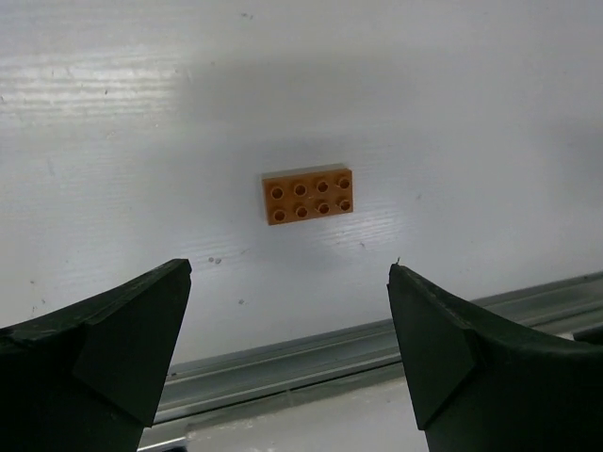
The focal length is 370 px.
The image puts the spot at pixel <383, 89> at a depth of 26 centimeters.
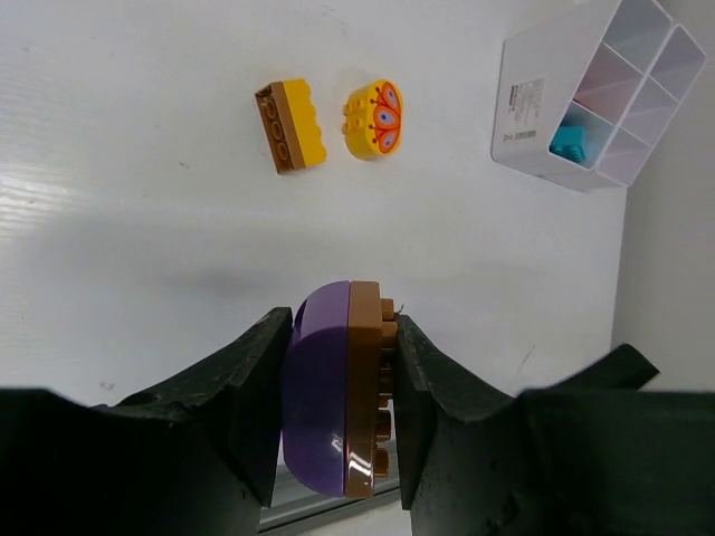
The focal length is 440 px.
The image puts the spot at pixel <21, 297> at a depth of 26 centimeters.
